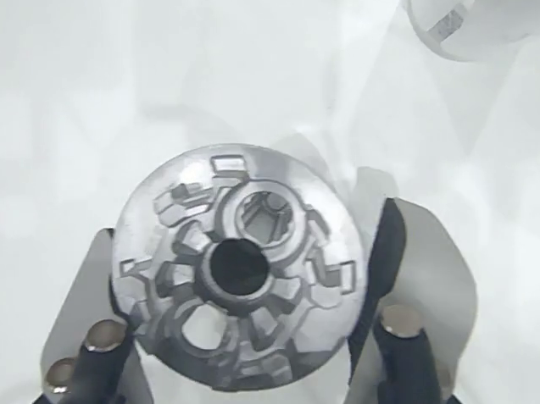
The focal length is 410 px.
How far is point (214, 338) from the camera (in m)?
0.09
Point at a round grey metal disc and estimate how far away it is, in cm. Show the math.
Position in the image: (192, 283)
Edge pixels: (112, 267), (365, 267)
Apparent span = 365 − 112 = 253 px
Actual span ≈ 5.7 cm
Distance = focal length × actual span ÷ apparent span = 410 × 5.7 ÷ 253 = 9.2 cm
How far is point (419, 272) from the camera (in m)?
0.09
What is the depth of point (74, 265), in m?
0.15
